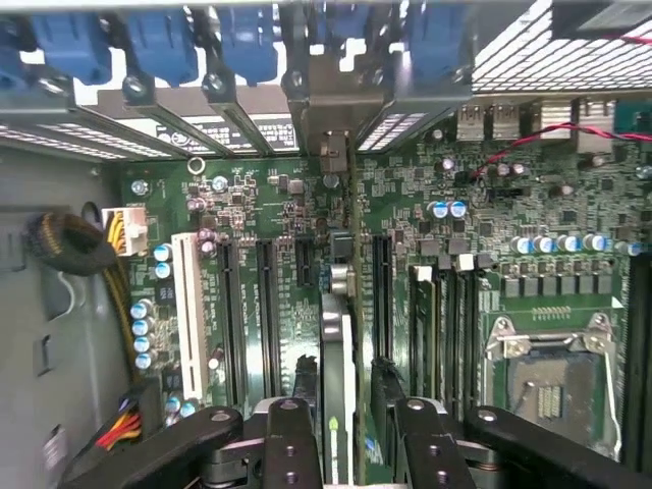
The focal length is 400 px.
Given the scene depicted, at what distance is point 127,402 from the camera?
0.648ft

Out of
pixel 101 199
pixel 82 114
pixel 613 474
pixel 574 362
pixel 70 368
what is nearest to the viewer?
pixel 613 474

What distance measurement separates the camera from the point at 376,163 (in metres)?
0.211

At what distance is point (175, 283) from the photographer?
20.2cm

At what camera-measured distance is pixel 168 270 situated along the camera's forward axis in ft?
0.678

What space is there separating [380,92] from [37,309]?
0.152m

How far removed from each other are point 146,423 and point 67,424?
3.9cm

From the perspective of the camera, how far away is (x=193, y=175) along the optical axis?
0.209 metres

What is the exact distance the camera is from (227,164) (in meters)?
0.209

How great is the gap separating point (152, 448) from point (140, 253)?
0.143m

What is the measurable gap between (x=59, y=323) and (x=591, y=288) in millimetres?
262

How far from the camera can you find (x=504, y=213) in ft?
0.709

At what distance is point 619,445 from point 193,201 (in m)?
0.276

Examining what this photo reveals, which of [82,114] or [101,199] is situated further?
[101,199]

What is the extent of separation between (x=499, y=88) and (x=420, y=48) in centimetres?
9.9

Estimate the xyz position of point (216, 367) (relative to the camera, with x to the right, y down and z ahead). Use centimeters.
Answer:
(-5.8, 6.3, 21.4)

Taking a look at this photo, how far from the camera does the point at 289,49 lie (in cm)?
9.8

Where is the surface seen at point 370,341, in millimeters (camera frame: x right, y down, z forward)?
(25, 50, 218)

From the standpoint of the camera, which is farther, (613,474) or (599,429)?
(599,429)

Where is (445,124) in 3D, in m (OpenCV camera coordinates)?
(0.061, -0.063, 0.201)

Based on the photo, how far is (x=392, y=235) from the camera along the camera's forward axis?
215 mm

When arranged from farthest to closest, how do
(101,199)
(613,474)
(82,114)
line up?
(101,199)
(82,114)
(613,474)
